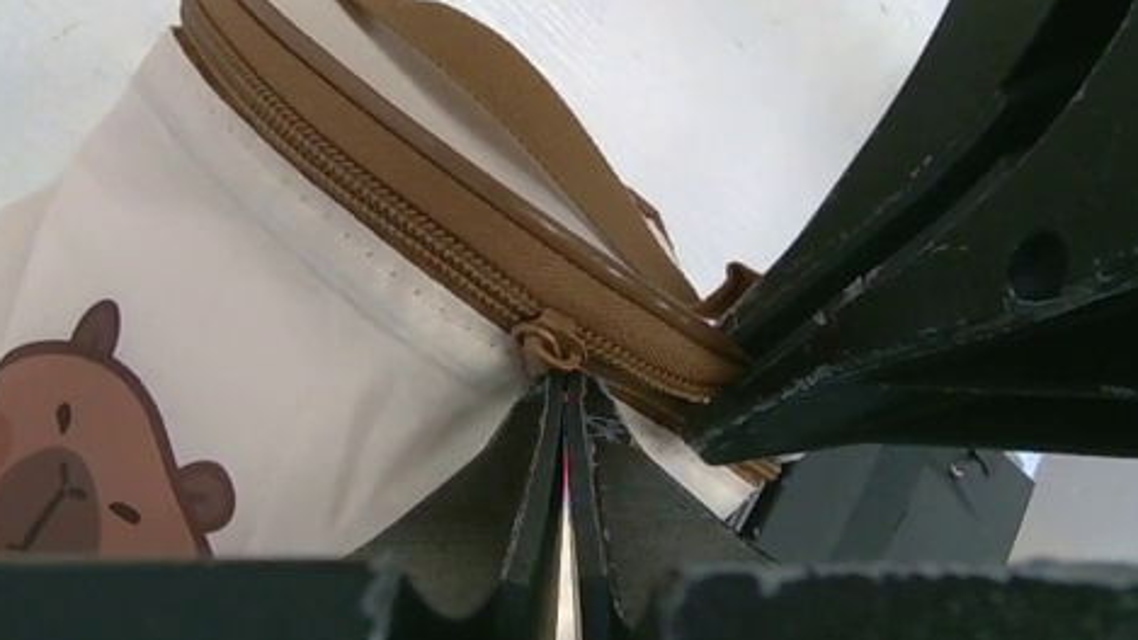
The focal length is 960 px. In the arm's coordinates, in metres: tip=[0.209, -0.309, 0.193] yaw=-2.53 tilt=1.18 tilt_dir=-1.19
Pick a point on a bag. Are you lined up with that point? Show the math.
Bag: pixel (231, 343)
Going straight down, the gripper lands at: (297, 452)
Gap right in the picture ≈ -0.046 m
Gap up in the picture ≈ 0.008 m
Picture right, in the arm's axes = (cos(yaw), sin(yaw)) = (cos(-2.53), sin(-2.53)) = (-0.819, -0.574)
Picture up, in the arm's axes = (-sin(yaw), cos(yaw)) = (0.574, -0.819)
Move = gap right × picture right + gap up × picture up = -0.046 × (-0.819, -0.574) + 0.008 × (0.574, -0.819) = (0.042, 0.020) m
Target = tip + move = (0.209, -0.309) + (0.042, 0.020) = (0.251, -0.289) m
Distance to move = √(0.042² + 0.020²) = 0.047 m
Lined up (within 0.02 m)? 0.047 ≥ 0.02, so no
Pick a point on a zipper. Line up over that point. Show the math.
Zipper: pixel (404, 226)
Going straight down, the gripper lands at: (297, 452)
Gap right in the picture ≈ -0.028 m, ignoring height (the point only appears right of the landing spot because of the viewpoint)
Gap up in the picture ≈ 0.023 m
Picture right, in the arm's axes = (cos(yaw), sin(yaw)) = (cos(-2.53), sin(-2.53)) = (-0.819, -0.574)
Picture up, in the arm's axes = (-sin(yaw), cos(yaw)) = (0.574, -0.819)
Move = gap right × picture right + gap up × picture up = -0.028 × (-0.819, -0.574) + 0.023 × (0.574, -0.819) = (0.036, -0.003) m
Target = tip + move = (0.209, -0.309) + (0.036, -0.003) = (0.245, -0.312) m
Distance to move = √(0.036² + (-0.003)²) = 0.036 m
Already lined up (within 0.02 m)? 0.036 ≥ 0.02, so no
